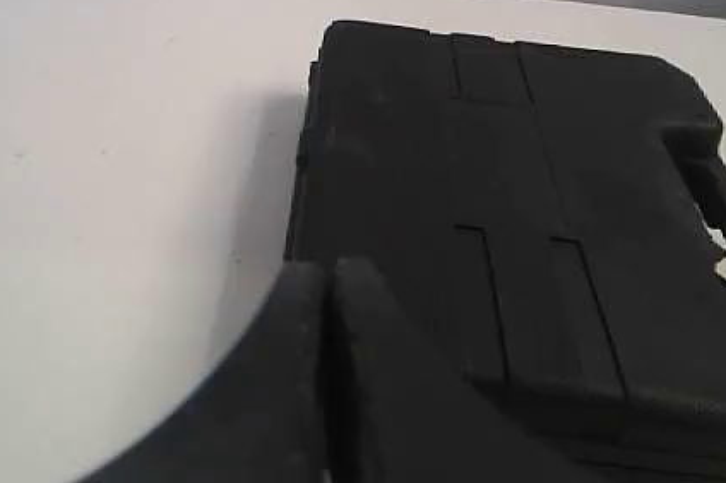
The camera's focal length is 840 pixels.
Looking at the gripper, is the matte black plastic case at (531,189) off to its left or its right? Right.
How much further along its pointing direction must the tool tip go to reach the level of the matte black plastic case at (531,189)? 22.2 cm.
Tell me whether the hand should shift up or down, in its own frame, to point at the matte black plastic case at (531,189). Down.
